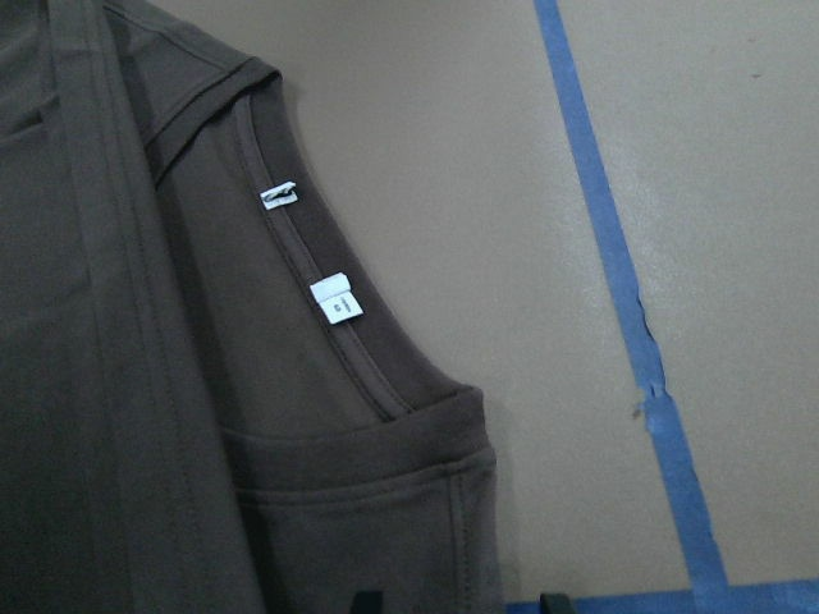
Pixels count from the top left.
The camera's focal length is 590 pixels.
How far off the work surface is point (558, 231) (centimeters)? ~0.0 cm
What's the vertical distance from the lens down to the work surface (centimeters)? ~18.3 cm
